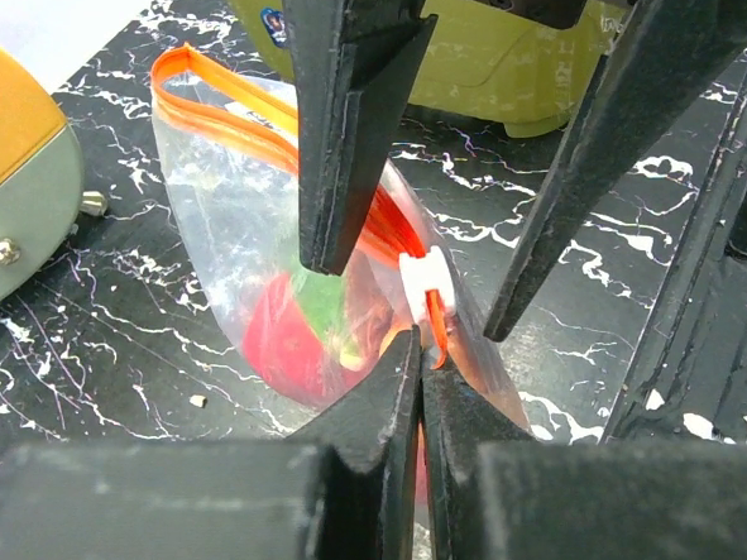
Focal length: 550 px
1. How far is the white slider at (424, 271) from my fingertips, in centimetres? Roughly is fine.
2 cm
